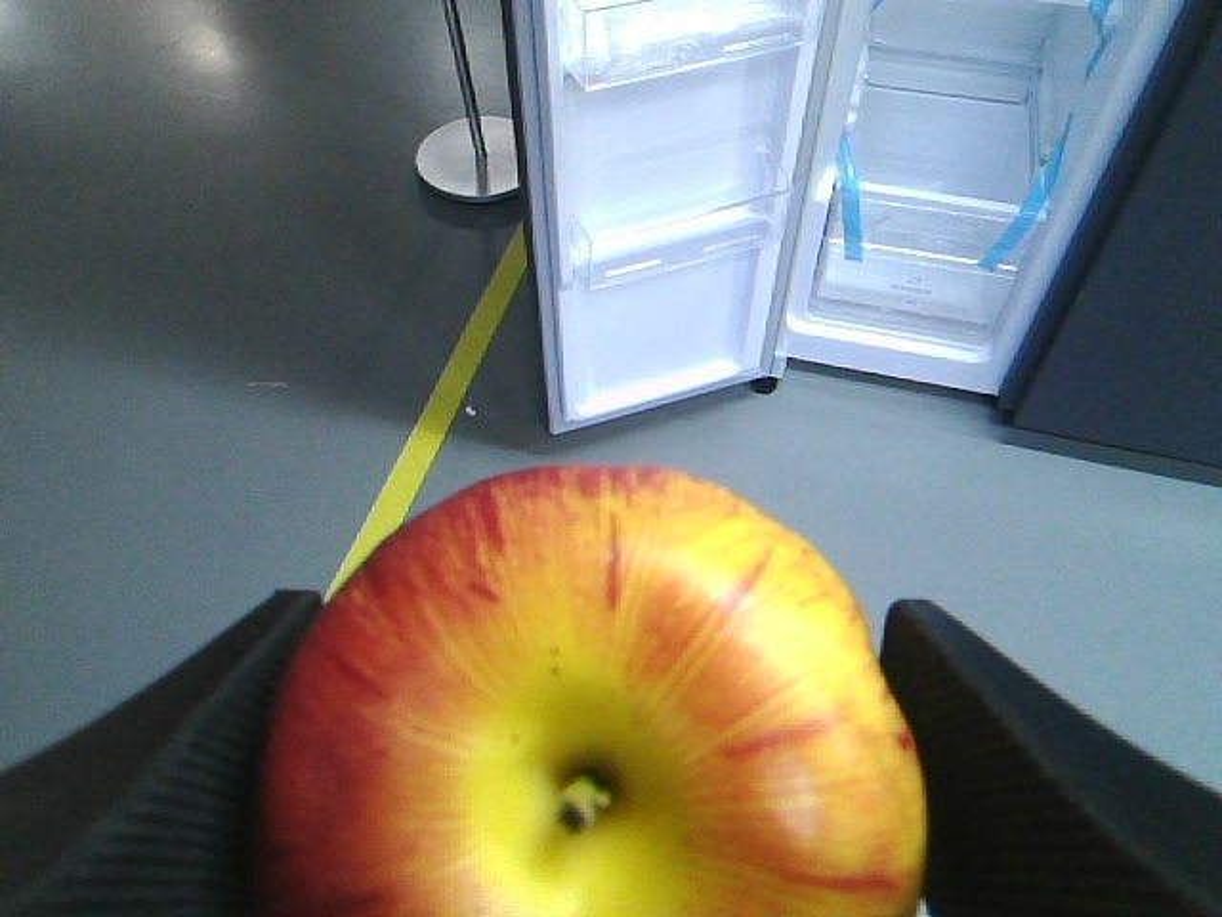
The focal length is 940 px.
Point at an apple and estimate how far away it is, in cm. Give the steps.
Position in the image: (592, 696)
Endpoints: (279, 691), (888, 691)
Apparent size = 888 − 279 = 609 px
True size ≈ 6.1 cm
Distance = focal length × true size / apparent size = 940 × 6.1 / 609 = 9.4 cm
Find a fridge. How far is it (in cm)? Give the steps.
Position in the image: (833, 182)
Endpoints: (527, 215), (1089, 215)
Apparent size = 1089 − 527 = 562 px
True size ≈ 74.1 cm
Distance = focal length × true size / apparent size = 940 × 74.1 / 562 = 123.9 cm
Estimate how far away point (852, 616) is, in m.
0.102
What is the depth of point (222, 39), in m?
2.363
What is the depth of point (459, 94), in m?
2.180
